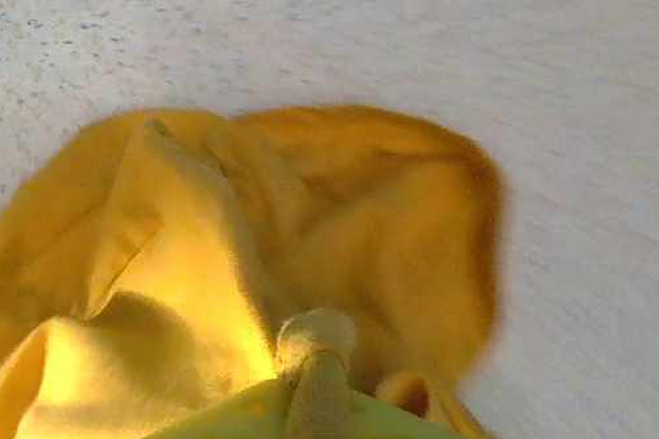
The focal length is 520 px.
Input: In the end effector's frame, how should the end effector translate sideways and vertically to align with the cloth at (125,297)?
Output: left: 2.7 inches / down: 1.9 inches
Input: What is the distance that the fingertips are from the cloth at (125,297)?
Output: 5.2 inches
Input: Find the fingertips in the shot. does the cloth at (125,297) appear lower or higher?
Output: higher
